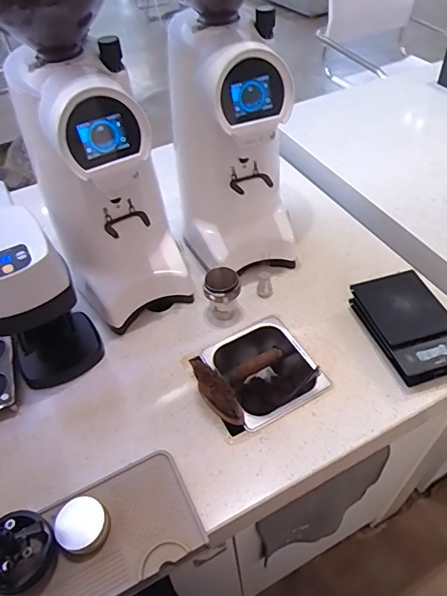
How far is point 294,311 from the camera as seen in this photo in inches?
31.46

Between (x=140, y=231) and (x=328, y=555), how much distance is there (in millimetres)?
1005

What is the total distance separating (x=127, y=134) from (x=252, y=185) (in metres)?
0.259

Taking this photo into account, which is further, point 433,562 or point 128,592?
point 433,562

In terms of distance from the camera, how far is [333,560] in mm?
1178

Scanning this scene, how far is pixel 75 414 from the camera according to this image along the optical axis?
27.21 inches

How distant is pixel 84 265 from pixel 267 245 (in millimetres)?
344

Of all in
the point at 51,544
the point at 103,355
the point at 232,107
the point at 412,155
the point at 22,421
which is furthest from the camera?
the point at 412,155

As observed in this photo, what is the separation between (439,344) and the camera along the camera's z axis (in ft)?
2.209

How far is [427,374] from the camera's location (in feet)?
2.169

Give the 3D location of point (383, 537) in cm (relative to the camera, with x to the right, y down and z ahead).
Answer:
(44.0, 66.1, 120.8)

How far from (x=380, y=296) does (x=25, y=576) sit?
0.628 meters

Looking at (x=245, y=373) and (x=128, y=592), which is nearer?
(x=128, y=592)

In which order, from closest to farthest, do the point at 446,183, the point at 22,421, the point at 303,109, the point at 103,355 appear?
the point at 22,421
the point at 103,355
the point at 446,183
the point at 303,109

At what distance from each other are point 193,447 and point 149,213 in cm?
38.5

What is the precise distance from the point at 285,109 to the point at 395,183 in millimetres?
503

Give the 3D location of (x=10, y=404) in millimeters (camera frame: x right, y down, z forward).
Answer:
(-330, 165, 680)

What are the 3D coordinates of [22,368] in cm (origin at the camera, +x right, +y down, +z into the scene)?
(-32.3, 11.3, 70.2)

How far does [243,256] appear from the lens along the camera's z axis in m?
0.820

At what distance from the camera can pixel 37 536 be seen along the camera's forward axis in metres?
0.530

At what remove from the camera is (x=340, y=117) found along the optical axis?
4.182ft

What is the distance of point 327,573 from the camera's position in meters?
1.160
